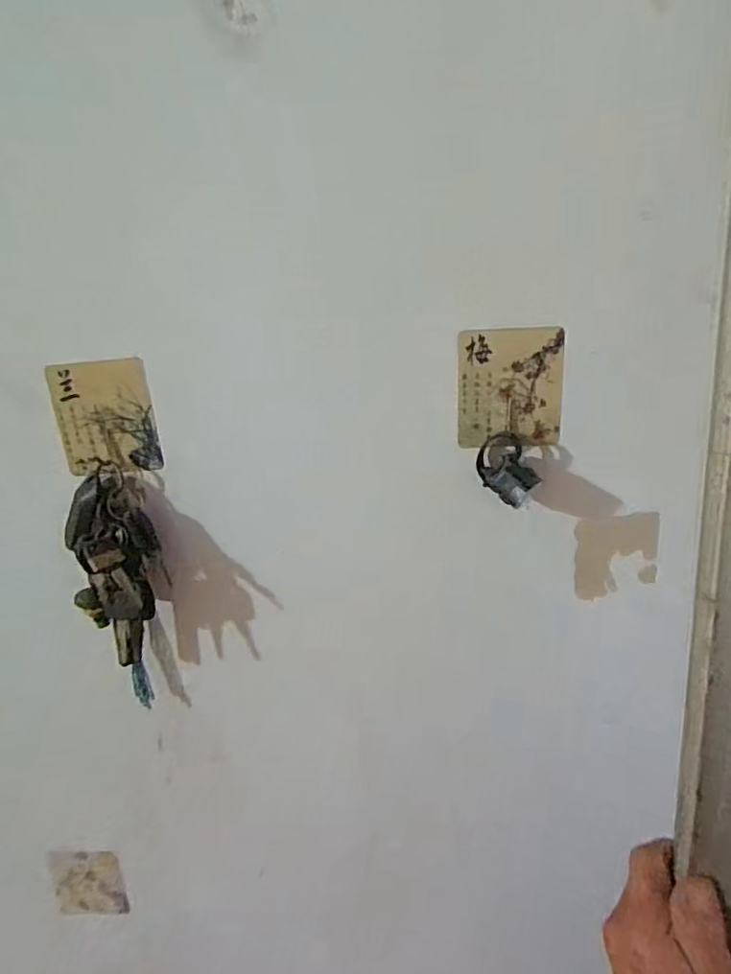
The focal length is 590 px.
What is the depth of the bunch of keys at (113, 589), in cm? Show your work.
Endpoints: (136, 478), (136, 697)
True size ≈ 16.9 cm
Size in pixels = 697 − 478 = 219 px
Depth = focal length × true size / size in pixels = 590 × 16.9 / 219 = 45.5 cm
